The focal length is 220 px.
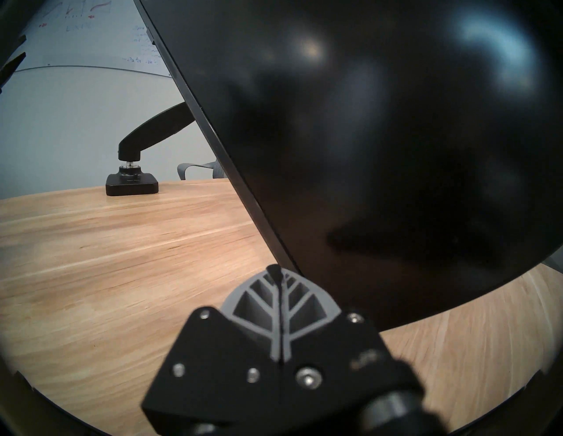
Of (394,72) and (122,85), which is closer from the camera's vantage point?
(394,72)

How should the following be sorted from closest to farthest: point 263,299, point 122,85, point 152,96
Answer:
1. point 263,299
2. point 122,85
3. point 152,96

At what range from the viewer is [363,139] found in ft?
0.493

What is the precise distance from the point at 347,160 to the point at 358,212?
3.8cm

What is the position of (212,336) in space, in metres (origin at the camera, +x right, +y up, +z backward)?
(-0.021, -0.039, -0.065)

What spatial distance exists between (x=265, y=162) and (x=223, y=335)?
0.123m

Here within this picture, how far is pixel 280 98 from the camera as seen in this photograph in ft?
0.523

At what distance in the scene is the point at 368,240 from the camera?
0.150 meters

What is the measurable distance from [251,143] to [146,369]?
0.169m

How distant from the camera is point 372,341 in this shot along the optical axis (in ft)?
0.196

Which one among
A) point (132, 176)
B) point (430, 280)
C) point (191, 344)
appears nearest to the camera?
point (191, 344)

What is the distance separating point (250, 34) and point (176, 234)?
0.240 metres

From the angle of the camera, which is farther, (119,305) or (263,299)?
(119,305)

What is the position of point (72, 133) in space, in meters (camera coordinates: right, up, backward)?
(-1.302, 0.509, -1.103)

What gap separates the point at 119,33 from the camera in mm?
1097

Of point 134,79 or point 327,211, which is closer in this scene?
point 327,211

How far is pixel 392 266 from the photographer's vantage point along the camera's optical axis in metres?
0.149

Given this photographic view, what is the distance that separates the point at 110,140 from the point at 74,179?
353 mm

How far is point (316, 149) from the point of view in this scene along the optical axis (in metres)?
0.155

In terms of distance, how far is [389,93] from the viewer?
0.148m

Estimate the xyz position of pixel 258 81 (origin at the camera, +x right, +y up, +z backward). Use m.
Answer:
(-0.016, 0.106, -0.163)

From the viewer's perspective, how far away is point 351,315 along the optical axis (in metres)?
0.072

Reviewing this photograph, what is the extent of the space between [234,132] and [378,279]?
15.6cm
